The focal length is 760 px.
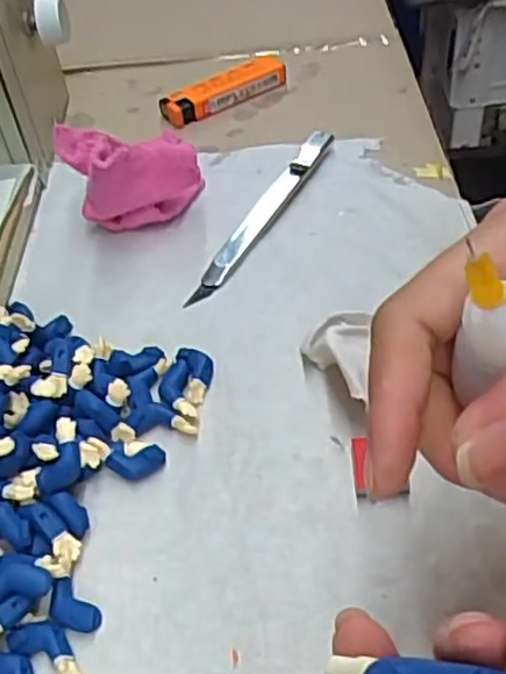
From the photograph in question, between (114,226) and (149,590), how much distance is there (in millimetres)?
200

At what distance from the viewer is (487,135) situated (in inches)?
66.15

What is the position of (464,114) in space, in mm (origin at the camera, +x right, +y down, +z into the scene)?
(354, -372, 1296)

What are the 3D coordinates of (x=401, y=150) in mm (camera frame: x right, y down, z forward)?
(80, -100, 414)

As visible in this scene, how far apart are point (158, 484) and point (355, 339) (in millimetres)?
91

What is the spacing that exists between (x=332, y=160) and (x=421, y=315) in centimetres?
25.2

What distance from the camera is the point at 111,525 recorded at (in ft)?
0.866

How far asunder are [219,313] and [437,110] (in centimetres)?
127.5

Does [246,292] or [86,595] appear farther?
[246,292]

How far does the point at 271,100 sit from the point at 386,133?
8.4 centimetres

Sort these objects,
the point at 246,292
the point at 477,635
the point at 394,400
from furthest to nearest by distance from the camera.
1. the point at 246,292
2. the point at 394,400
3. the point at 477,635

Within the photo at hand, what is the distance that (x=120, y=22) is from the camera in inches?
34.32

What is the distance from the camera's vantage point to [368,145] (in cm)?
41.6

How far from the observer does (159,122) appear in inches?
18.58

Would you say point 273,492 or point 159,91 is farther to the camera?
point 159,91

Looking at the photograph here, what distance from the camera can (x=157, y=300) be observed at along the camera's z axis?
34.7 centimetres

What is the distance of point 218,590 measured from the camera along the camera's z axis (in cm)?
24.3

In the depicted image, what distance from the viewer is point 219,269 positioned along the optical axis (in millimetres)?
356

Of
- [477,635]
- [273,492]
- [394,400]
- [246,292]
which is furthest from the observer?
[246,292]

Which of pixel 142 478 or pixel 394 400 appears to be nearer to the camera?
pixel 394 400

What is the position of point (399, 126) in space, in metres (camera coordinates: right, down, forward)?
(0.082, -0.118, 0.434)

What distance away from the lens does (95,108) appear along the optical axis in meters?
0.480

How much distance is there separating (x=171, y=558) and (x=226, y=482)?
35 mm
